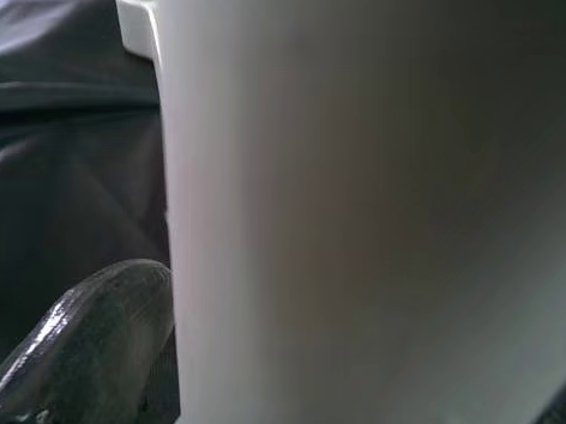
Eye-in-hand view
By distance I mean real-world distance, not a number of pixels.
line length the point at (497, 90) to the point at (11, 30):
38.8 cm
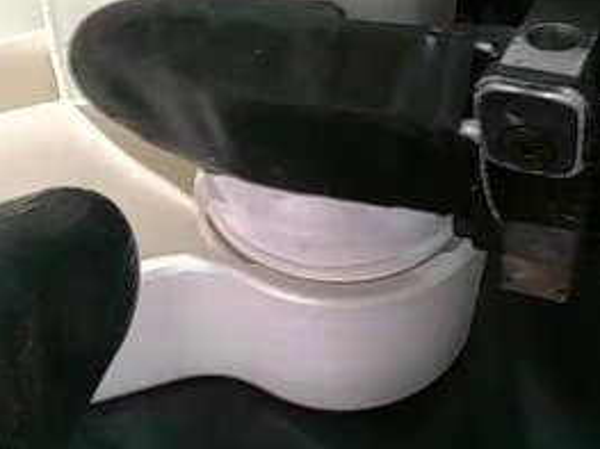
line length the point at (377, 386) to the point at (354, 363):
0.8 cm
